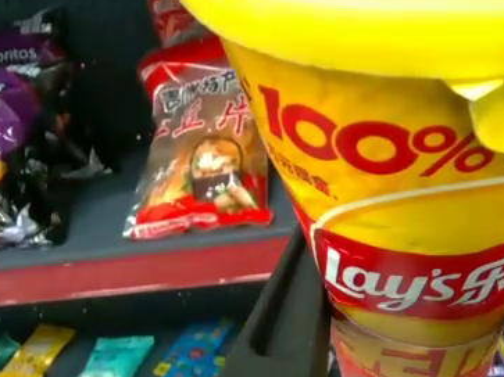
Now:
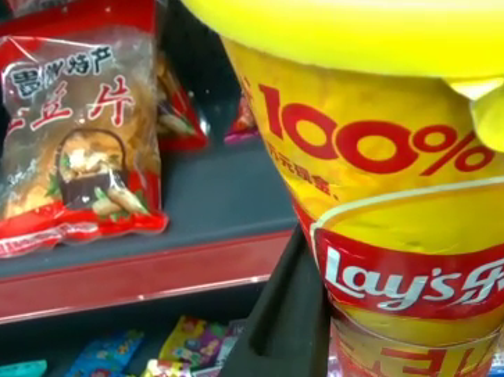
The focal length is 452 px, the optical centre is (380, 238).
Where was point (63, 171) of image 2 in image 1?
[194, 170]
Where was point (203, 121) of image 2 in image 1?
hidden
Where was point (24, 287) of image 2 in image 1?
[159, 263]
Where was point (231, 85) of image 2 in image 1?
hidden
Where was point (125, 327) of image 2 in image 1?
[219, 314]
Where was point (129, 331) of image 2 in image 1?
[222, 318]
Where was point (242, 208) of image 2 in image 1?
hidden
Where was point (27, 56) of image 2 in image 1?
[172, 78]
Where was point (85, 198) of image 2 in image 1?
[209, 194]
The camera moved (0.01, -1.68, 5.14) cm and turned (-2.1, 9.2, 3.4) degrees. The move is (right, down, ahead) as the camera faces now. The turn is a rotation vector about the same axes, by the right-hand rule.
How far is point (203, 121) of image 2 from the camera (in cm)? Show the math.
In image 1: hidden, so can't triangulate
Depth by eye ≈ 53.1 cm
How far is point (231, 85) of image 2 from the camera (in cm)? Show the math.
In image 1: hidden, so can't triangulate
Depth by eye ≈ 57.5 cm
